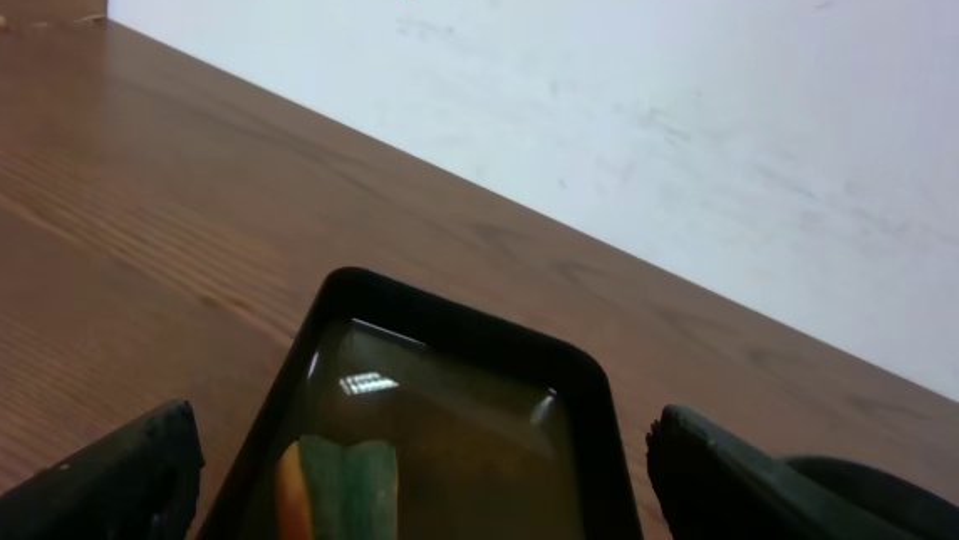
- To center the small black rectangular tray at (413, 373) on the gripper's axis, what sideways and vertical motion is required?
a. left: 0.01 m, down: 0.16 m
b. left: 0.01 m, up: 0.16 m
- a.
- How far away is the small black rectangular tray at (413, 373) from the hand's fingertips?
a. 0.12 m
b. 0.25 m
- b.
